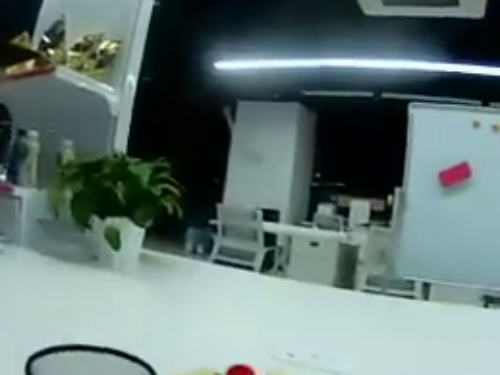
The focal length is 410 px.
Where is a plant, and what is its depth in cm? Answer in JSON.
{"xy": [114, 186], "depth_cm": 97.4}
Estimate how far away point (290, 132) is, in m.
5.748
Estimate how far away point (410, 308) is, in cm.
91.7
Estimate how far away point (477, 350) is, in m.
0.584
